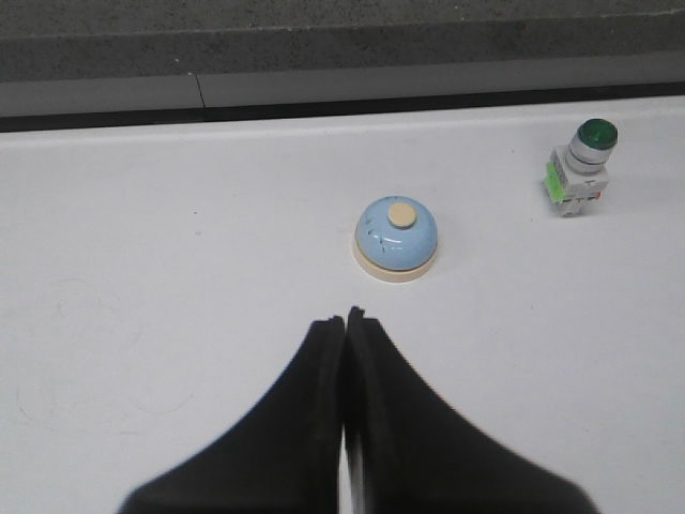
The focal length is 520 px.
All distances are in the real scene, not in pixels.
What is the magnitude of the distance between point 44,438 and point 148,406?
0.062m

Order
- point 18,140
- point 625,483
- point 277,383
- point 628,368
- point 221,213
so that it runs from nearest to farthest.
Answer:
point 277,383 → point 625,483 → point 628,368 → point 221,213 → point 18,140

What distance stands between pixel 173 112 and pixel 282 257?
178mm

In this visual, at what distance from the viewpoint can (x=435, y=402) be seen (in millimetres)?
83

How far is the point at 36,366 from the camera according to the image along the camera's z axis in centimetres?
34.5

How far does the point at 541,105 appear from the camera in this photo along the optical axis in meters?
0.469

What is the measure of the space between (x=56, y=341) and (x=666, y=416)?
15.54 inches

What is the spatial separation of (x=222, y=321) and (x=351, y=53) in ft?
0.729

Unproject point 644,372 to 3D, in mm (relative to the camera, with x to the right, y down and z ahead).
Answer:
(195, 90, 342)

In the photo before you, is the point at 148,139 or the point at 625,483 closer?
the point at 625,483

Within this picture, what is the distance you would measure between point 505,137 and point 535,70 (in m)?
0.059

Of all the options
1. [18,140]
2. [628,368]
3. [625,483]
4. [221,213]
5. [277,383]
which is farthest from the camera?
[18,140]

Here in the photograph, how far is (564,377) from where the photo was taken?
1.120 feet

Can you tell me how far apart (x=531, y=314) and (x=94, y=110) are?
0.391 m

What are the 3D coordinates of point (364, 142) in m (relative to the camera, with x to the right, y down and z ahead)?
(0.018, -0.078, 0.452)

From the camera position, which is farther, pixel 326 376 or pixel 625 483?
pixel 625 483

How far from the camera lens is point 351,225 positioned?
40.6cm

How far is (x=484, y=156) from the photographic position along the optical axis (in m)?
0.442

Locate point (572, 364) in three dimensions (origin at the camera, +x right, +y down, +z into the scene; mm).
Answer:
(149, 86, 346)

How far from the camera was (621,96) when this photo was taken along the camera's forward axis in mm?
479

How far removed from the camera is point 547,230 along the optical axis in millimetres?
403

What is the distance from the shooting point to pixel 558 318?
364 millimetres

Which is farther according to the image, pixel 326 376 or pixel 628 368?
pixel 628 368
